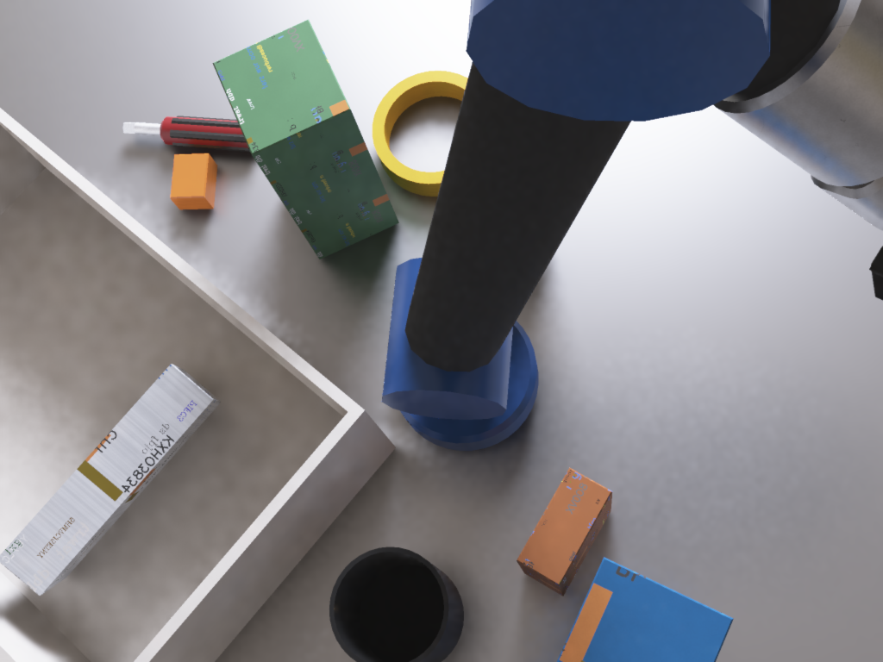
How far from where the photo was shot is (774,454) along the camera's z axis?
810 millimetres

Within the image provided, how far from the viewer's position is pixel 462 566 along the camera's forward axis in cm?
81.4

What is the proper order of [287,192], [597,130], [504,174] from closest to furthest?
[597,130] < [504,174] < [287,192]

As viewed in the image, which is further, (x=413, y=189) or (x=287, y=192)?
(x=413, y=189)

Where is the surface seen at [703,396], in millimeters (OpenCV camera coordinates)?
(185, 47, 827)

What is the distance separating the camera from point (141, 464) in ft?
2.530

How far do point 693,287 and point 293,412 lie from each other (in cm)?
30.6

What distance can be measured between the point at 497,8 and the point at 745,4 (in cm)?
6.0

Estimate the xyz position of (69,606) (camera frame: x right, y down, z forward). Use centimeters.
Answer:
(-26.6, 19.7, 83.8)

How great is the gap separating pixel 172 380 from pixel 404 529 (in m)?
0.193

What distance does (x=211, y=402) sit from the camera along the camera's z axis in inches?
30.87

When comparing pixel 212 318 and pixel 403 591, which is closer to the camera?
pixel 403 591

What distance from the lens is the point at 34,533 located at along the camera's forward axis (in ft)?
2.490

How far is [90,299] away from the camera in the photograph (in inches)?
35.68

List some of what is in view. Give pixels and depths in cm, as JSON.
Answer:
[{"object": "screwdriver", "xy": [194, 133], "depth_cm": 91.5}]

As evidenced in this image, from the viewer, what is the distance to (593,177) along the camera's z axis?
1.440 feet

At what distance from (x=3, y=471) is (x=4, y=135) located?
0.830 ft

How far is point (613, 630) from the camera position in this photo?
1.925 ft
